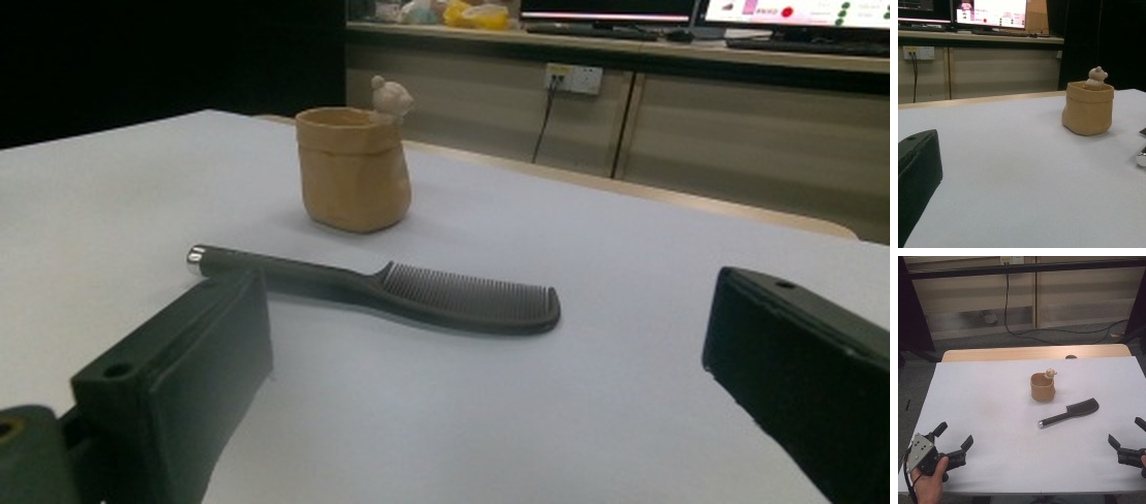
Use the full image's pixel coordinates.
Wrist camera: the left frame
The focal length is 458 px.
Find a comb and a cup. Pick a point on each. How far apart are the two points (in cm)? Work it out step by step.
Comb: pixel (401, 290), depth: about 26.8 cm
Cup: pixel (353, 171), depth: about 31.5 cm
Gap across the image: about 8.7 cm
Depth gap = 31.5 - 26.8 = 4.7 cm
Distance = sqrt(gap across the image^2 + depth gap^2) = sqrt(8.7^2 + 4.7^2) = 9.9 cm
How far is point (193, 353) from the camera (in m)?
0.06
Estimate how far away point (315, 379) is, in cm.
20.7
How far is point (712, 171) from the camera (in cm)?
133.7
